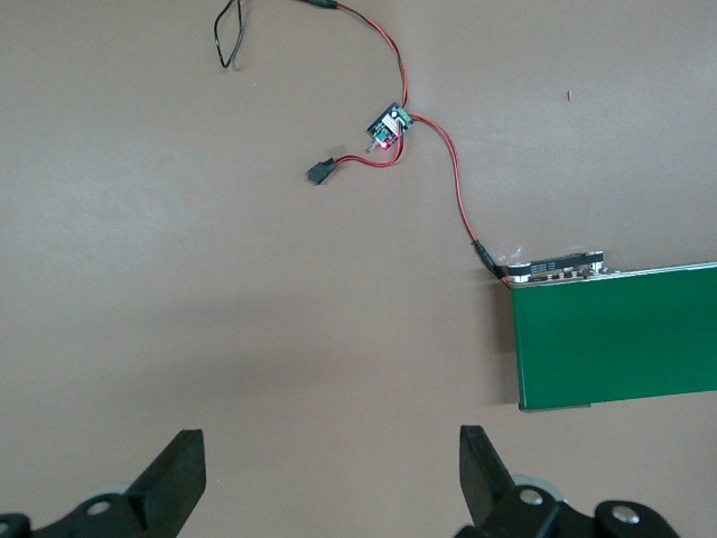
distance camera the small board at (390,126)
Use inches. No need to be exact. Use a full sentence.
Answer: The camera sees the small board at (390,126) at a depth of 21 in.
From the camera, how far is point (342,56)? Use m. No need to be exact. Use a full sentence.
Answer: The estimated depth of point (342,56) from the camera is 0.54 m.
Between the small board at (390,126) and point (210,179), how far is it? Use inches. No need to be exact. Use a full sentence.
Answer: Point (210,179) and the small board at (390,126) sit about 10 in from each other.
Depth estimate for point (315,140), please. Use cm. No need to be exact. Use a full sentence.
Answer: Relative to the camera, point (315,140) sits at a depth of 55 cm.
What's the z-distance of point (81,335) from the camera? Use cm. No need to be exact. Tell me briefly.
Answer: The distance from the camera to point (81,335) is 60 cm.
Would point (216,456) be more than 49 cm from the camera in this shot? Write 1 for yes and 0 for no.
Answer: 1
